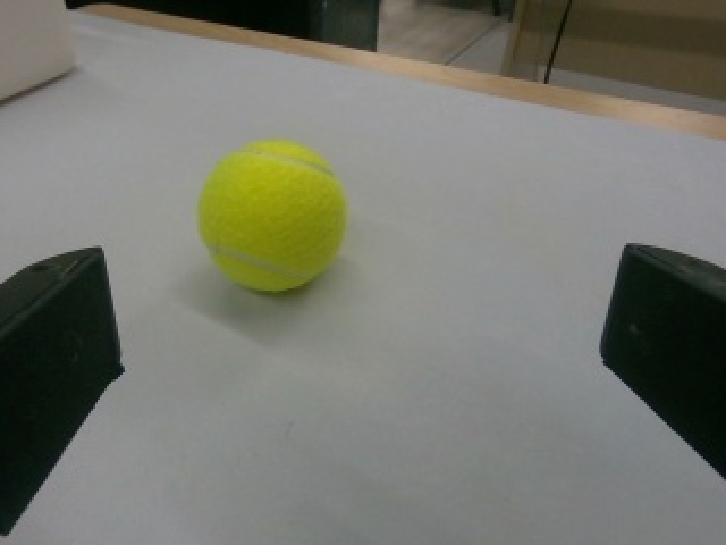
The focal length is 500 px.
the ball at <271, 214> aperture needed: 6.3cm
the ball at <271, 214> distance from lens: 19.6cm
